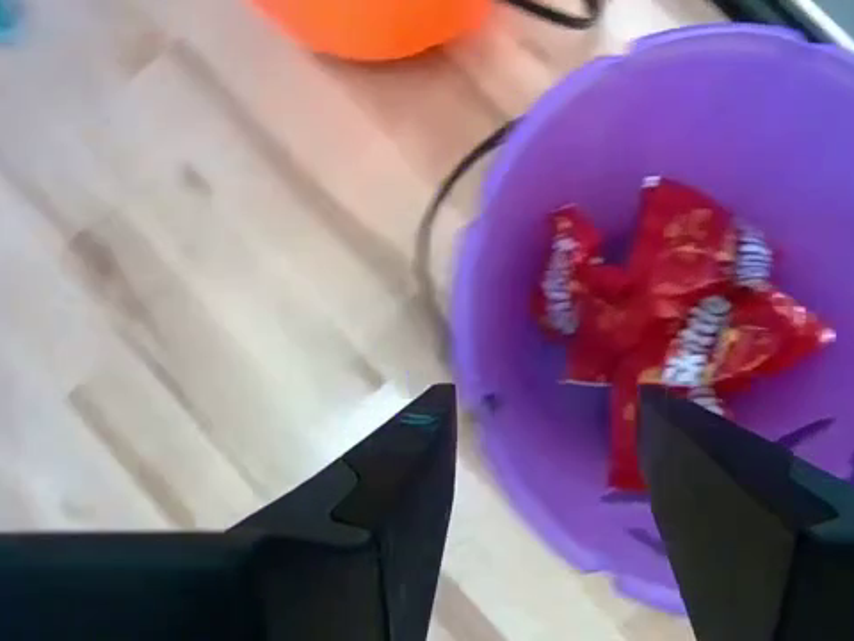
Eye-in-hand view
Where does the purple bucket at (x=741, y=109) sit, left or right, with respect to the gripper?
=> right
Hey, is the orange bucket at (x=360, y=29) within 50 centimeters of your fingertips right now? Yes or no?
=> yes
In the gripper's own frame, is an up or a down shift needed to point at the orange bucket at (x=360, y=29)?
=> up
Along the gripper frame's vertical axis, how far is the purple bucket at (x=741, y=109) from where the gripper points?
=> up 2.1 inches
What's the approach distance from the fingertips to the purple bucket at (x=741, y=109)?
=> 5.0 inches
